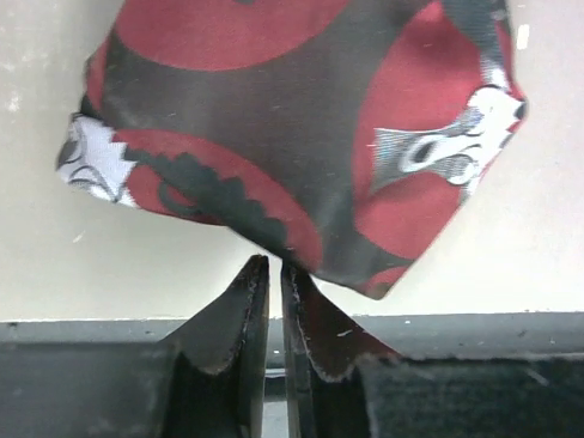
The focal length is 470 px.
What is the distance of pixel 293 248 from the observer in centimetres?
10.5

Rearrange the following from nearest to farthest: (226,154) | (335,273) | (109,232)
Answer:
(226,154)
(335,273)
(109,232)

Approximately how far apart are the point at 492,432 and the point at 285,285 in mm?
89

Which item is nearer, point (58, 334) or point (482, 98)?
point (482, 98)

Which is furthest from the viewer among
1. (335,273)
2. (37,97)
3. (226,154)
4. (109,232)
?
(109,232)

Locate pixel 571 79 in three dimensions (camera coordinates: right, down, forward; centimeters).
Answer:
(11.1, -5.6, 18.8)

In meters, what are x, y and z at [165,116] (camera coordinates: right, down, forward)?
(-0.025, -0.021, 0.093)

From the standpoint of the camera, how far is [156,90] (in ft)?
0.30

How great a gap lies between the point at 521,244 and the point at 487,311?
35mm

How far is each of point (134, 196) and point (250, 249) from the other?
0.260 ft

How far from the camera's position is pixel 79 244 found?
0.16m

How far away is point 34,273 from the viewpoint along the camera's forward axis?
0.514ft

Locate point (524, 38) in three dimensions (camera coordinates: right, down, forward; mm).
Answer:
(87, -67, 176)

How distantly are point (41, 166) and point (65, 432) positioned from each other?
135 mm

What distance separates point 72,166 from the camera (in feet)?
0.34

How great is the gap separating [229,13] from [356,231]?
54 mm

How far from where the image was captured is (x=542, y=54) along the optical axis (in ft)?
0.59

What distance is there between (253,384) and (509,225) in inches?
6.03

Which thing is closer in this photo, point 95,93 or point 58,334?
point 95,93

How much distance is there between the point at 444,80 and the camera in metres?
0.10

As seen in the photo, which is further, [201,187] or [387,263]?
[387,263]

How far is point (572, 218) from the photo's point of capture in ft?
0.71

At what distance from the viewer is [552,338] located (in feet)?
0.81
